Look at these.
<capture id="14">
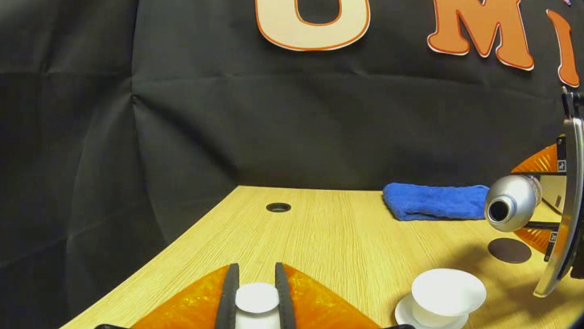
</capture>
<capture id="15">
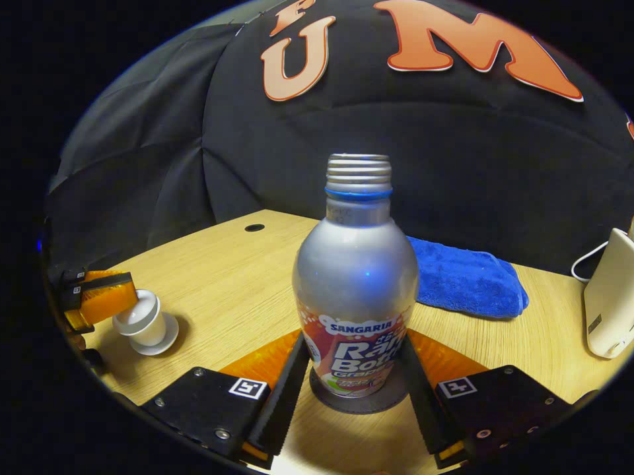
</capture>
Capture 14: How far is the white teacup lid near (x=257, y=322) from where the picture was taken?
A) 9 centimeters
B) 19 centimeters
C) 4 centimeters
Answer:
A
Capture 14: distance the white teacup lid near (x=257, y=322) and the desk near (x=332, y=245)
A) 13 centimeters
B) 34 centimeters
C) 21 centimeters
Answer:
B
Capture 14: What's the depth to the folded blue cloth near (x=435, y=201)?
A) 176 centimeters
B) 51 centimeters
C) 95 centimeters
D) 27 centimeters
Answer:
B
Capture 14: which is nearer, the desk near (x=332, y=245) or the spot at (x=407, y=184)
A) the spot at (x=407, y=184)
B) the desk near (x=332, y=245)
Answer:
B
